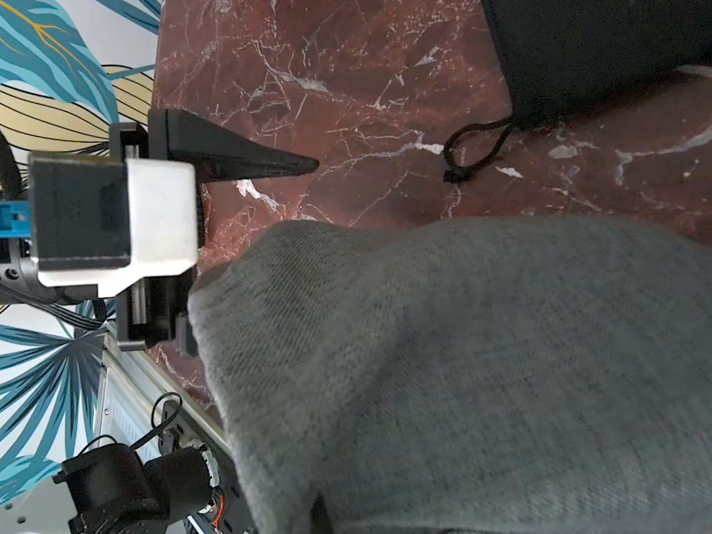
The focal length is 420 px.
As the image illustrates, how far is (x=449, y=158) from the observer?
282 millimetres

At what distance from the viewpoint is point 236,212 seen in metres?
0.417

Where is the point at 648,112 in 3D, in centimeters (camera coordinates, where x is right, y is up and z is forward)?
(13.8, 7.0, 22.7)

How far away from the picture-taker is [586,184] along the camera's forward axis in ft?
0.794

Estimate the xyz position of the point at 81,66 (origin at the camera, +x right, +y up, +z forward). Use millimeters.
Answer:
(-363, 248, 499)

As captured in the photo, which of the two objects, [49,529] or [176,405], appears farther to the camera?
[176,405]

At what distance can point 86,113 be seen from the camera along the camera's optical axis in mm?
517

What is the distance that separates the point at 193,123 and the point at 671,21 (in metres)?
0.221

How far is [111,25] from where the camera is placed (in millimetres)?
515

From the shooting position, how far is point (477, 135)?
274mm

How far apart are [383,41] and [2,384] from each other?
641 millimetres

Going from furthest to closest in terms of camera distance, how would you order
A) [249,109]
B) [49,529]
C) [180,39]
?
[180,39] > [249,109] > [49,529]

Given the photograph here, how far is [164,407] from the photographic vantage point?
0.495 metres

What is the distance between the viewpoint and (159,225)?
0.382ft

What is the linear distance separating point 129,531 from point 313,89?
389mm

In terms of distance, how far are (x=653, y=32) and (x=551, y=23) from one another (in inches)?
1.76

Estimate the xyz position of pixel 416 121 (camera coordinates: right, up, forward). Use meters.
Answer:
(0.039, 0.094, 0.298)

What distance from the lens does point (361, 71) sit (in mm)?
323

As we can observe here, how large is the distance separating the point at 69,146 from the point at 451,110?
1.666ft

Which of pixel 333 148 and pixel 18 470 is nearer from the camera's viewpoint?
pixel 333 148

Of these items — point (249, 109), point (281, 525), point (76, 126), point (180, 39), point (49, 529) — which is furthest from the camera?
point (76, 126)

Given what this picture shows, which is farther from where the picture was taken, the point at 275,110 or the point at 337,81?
the point at 275,110

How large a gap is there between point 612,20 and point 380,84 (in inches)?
5.47
